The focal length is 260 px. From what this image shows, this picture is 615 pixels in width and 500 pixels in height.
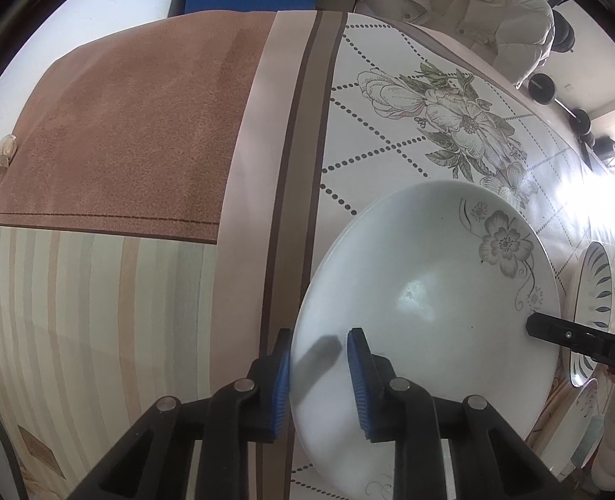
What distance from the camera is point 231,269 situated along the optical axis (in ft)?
0.47

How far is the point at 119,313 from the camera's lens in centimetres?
13.3

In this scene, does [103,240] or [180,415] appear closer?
[180,415]

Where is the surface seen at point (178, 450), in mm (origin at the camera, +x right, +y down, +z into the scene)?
(-37, 55, 49)

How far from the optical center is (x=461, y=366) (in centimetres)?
14.7

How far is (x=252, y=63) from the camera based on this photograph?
15.8 centimetres

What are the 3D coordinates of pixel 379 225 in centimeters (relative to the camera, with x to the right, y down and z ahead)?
(3.6, -1.2, 12.6)

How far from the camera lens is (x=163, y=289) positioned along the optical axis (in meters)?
0.14

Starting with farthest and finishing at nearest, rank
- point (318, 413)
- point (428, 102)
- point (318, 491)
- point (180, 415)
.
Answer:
point (428, 102) → point (318, 491) → point (318, 413) → point (180, 415)

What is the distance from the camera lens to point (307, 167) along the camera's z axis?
156 mm

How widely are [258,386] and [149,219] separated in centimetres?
12.4

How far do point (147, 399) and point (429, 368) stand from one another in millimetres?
191

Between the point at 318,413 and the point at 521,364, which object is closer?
the point at 318,413

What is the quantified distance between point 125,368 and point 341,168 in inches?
7.71

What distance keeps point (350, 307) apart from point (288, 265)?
0.143 feet

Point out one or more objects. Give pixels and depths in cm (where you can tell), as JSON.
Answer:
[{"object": "brown cloth", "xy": [140, 128], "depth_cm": 14.5}, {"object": "padded white jacket", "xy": [478, 18]}]

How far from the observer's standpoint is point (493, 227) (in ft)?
0.49

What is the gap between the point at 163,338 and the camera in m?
0.14
